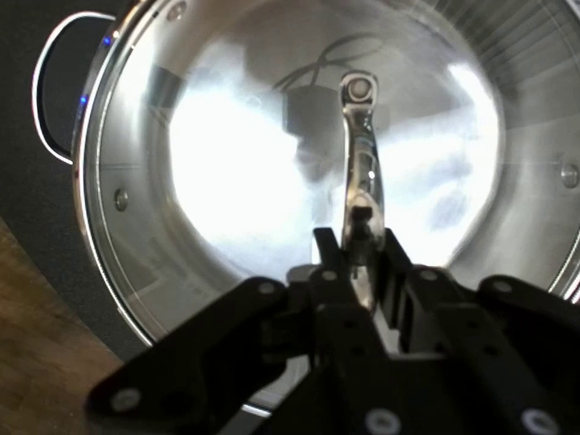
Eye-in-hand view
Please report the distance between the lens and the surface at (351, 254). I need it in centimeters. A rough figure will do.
15 centimeters
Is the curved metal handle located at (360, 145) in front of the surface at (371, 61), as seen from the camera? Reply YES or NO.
YES
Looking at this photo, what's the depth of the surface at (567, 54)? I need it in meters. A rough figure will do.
0.20 meters
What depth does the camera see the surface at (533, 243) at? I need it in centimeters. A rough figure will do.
26 centimeters
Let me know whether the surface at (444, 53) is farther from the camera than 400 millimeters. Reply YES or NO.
NO
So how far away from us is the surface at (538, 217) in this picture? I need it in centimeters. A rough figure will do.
26 centimeters
